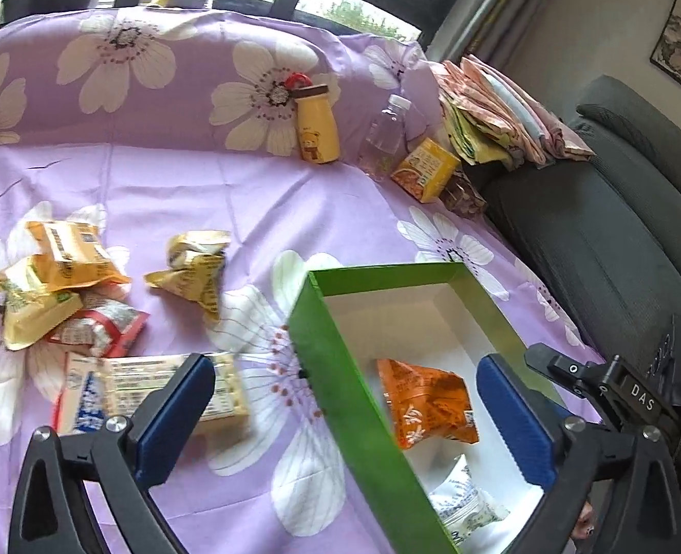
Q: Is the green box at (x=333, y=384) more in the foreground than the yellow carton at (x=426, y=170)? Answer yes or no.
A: yes
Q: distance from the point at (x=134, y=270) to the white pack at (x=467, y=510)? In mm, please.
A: 338 mm
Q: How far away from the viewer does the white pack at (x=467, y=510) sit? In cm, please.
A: 16.2 cm
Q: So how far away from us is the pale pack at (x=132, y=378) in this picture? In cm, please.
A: 16.9 cm
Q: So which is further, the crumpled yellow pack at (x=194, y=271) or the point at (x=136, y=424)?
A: the crumpled yellow pack at (x=194, y=271)
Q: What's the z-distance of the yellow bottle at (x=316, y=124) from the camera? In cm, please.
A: 49.3 cm
